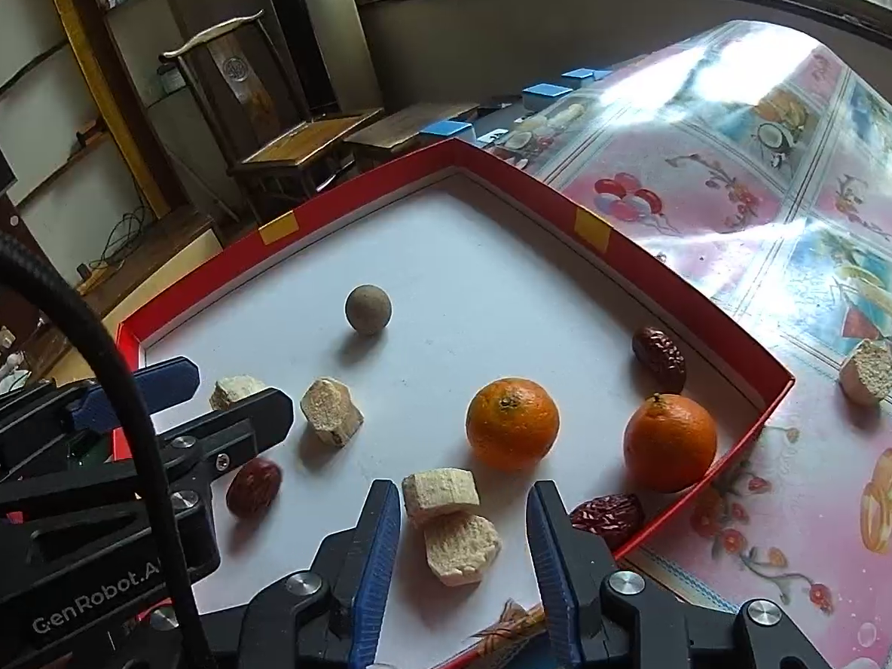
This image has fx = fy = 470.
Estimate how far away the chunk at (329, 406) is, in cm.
19.6
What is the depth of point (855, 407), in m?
0.159
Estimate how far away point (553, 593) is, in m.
0.084
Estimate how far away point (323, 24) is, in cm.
130.0
